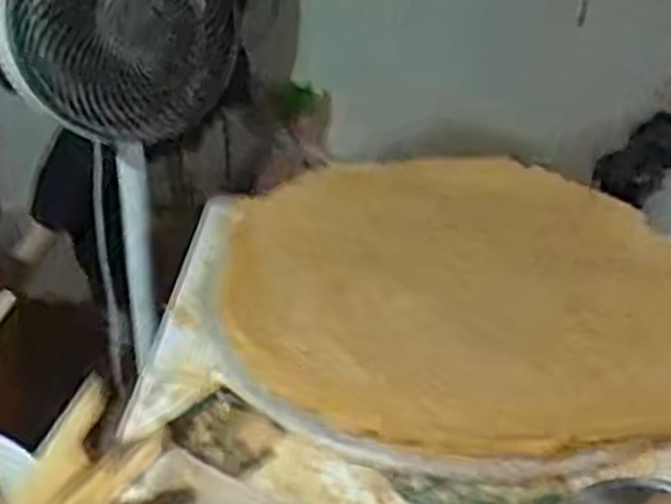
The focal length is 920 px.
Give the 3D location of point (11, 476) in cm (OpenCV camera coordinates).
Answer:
(-32.7, 22.6, 93.9)

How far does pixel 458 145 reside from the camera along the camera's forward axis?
2.666 meters

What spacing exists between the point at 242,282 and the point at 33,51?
0.367m

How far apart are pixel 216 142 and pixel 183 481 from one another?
1.671 m

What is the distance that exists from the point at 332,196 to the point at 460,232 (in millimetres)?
190

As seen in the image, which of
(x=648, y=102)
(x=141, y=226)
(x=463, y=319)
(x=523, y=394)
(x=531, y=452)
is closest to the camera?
(x=531, y=452)

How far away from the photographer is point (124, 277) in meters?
1.459

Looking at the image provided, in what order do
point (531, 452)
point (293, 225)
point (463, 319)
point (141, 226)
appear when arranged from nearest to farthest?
point (531, 452) → point (463, 319) → point (293, 225) → point (141, 226)

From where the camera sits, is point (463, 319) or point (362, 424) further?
point (463, 319)

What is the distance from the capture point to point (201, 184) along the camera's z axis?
260.4 centimetres

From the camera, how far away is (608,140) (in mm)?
2515

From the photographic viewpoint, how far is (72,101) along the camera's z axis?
43.96 inches

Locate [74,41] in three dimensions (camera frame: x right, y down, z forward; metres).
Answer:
(-0.307, -0.248, 1.088)

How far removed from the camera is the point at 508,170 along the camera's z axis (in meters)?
1.383

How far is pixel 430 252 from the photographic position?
122.6 cm

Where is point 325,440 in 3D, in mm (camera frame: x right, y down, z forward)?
(-10, 195, 950)

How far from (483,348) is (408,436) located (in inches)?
7.13

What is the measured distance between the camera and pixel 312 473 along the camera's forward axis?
92.2 centimetres

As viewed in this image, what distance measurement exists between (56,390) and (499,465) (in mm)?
871

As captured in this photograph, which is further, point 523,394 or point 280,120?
point 280,120

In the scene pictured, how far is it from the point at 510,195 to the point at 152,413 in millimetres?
633

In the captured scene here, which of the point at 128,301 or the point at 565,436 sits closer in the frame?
the point at 565,436

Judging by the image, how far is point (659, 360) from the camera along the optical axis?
42.08 inches
